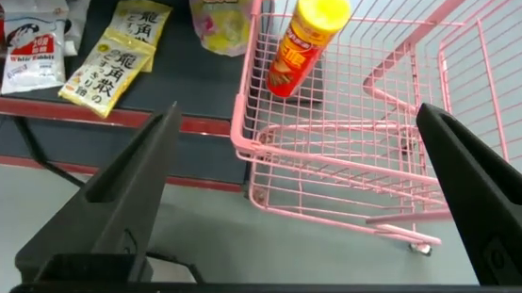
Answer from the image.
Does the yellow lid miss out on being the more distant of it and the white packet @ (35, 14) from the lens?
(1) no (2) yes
2
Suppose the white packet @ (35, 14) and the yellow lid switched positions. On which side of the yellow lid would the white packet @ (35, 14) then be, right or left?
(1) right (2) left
1
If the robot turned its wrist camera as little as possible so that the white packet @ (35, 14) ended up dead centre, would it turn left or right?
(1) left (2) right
1
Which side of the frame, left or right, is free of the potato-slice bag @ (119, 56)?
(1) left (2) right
2
